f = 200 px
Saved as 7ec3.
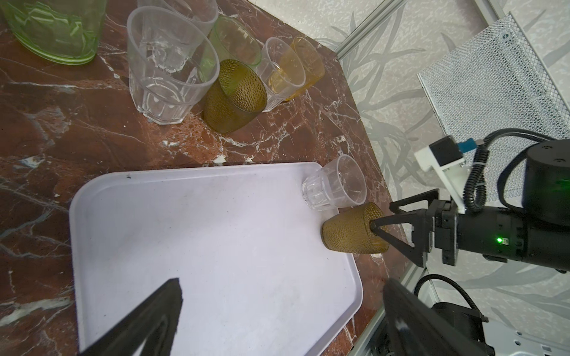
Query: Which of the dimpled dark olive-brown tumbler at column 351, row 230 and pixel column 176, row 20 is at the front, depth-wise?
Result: Pixel column 176, row 20, I think.
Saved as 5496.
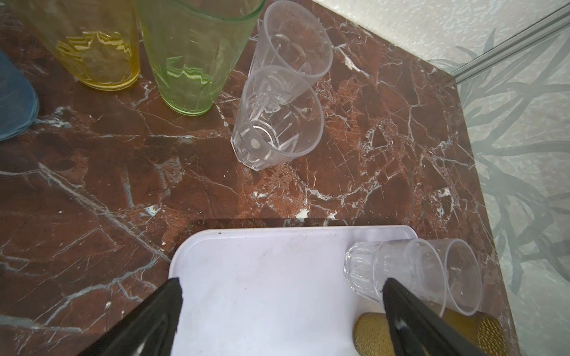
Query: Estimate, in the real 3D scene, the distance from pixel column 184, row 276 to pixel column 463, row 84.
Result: Best guess: 85.9 cm.
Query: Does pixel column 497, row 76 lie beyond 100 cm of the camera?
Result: No
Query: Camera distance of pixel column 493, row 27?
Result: It's about 48.8 cm away.
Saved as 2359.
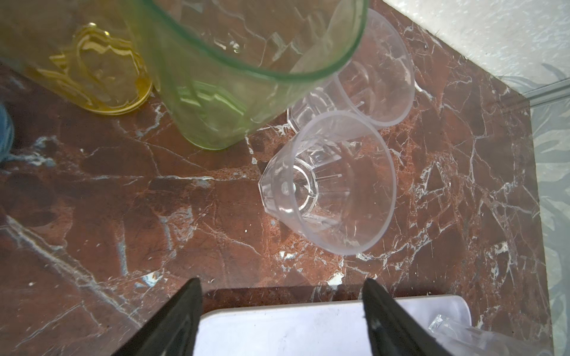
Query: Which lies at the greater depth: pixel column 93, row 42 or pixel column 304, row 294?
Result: I'd go with pixel column 304, row 294.
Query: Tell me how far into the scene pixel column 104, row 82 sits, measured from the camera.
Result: I'd estimate 14.7 cm.
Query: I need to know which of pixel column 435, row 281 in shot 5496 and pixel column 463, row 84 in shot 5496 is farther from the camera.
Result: Pixel column 463, row 84 in shot 5496 is the more distant one.
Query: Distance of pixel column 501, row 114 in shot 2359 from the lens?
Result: 42.0 cm, roughly.
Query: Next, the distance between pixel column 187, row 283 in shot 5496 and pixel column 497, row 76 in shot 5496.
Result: Close to 85.6 cm.
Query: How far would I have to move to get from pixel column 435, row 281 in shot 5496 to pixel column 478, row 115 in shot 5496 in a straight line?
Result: Straight line: 59.0 cm.
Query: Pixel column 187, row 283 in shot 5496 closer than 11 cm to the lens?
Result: No
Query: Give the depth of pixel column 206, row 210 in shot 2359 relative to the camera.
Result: The camera is 17.3 cm from pixel column 206, row 210 in shot 2359.
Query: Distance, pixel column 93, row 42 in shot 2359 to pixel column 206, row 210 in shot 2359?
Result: Roughly 14.5 cm.
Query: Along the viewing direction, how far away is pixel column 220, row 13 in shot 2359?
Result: Approximately 19.6 cm.
